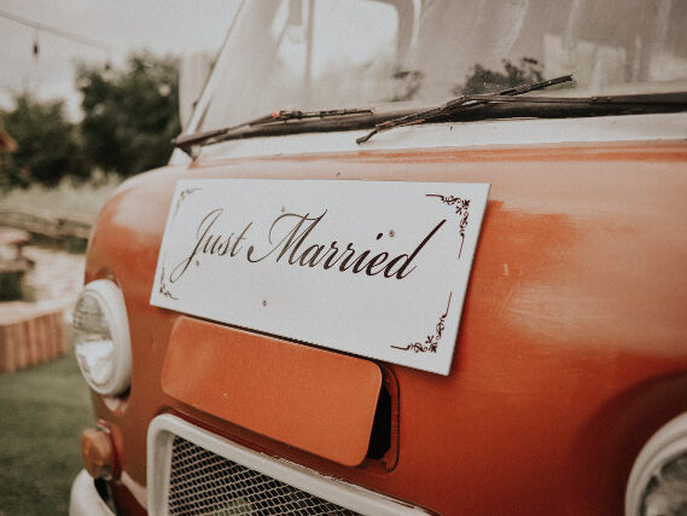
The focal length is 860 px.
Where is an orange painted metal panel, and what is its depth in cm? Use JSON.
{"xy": [275, 387], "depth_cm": 128.6}
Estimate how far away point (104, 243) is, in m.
1.660
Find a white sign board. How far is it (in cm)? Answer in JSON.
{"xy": [325, 261], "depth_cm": 129.3}
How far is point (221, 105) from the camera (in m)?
1.837
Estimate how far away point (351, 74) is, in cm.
162.7
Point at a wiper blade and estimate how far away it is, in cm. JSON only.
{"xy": [459, 106], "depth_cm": 132.8}
